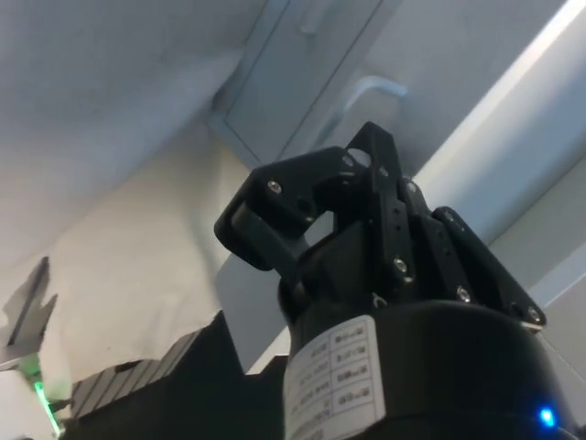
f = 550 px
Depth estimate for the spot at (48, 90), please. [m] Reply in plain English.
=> The estimated depth of the spot at (48, 90) from the camera is 0.420 metres.
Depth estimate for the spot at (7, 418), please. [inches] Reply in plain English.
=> The spot at (7, 418) has a depth from the camera of 24.9 inches.
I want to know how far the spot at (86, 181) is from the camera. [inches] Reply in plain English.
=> Looking through the camera, the spot at (86, 181) is about 19.9 inches away.
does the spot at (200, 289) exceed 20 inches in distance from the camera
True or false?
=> true
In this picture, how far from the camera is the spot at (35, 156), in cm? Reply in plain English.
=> From where the picture was taken, the spot at (35, 156) is about 45.9 centimetres away.
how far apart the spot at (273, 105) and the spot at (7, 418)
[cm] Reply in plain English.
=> The spot at (273, 105) and the spot at (7, 418) sit about 46.1 centimetres from each other.
